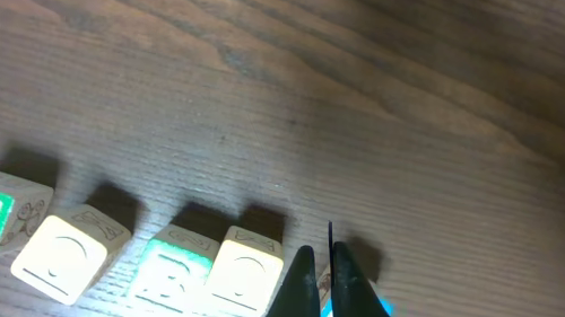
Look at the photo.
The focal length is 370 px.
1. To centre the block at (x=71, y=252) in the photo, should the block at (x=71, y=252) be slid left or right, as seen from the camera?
right
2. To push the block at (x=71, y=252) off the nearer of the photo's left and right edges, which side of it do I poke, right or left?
right
